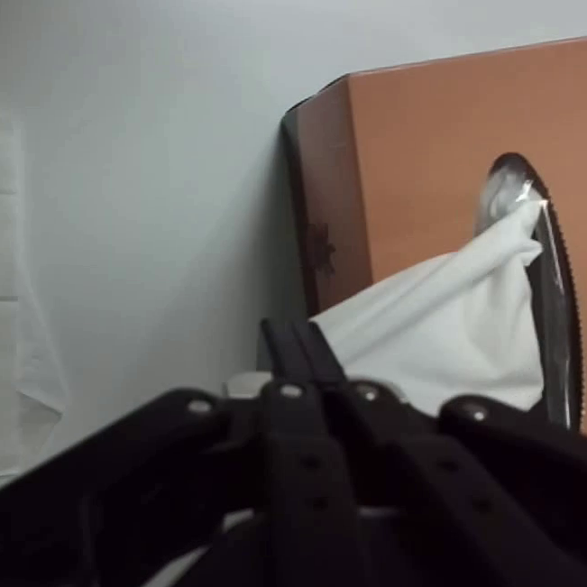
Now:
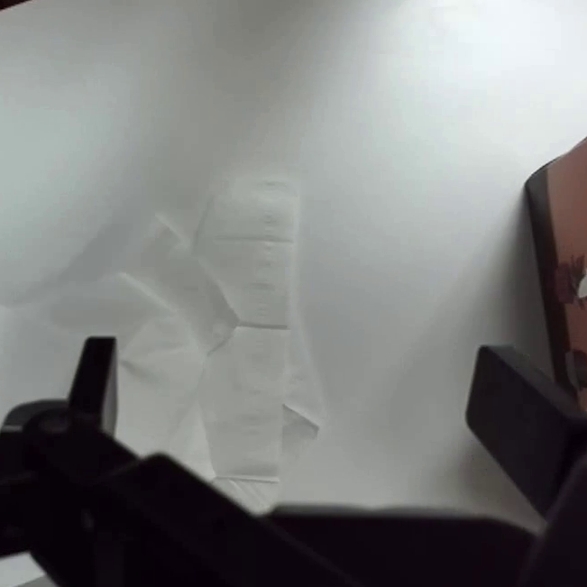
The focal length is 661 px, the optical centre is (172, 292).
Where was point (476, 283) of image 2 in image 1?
[228, 238]
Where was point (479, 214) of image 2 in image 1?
[230, 156]
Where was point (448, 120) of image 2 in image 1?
[194, 39]
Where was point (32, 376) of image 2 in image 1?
out of view
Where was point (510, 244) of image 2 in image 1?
[264, 192]
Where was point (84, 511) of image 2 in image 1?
on the gripper
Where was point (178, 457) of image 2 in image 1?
out of view
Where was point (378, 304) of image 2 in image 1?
[121, 266]
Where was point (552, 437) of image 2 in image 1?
on the gripper
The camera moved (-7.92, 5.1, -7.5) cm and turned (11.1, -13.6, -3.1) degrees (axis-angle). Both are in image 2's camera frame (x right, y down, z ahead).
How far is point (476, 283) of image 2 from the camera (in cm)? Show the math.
In image 1: (228, 238)
Lens distortion: small
Corrected for the turn = (228, 238) rotated by (-11.1, 13.6, 3.1) degrees = (393, 375)
Disparity in y = 375 - 283 = 92 px
Pixels from centre = 375 - 292 = 83 px
Depth = (focal length · move down - pixels from centre · move ahead) / disparity = (661 · 5.1 - 83 · (-7.5)) / 92 = (3371.1 - (-622.5)) / 92 = 3993.6 / 92 = 43.4 cm
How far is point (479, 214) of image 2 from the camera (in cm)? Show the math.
In image 1: (230, 156)
Lens distortion: small
Corrected for the turn = (230, 156) rotated by (-11.1, 13.6, 3.1) degrees = (396, 291)
Disparity in x = 396 - 479 = -83 px
Pixels from centre = 396 - 172 = 224 px
Depth = (focal length · move right - pixels from centre · move ahead) / disparity = (661 · (-7.92) - 224 · (-7.5)) / (-83) = (-5235.12 - (-1680)) / (-83) = -3555.12 / (-83) = 42.8 cm
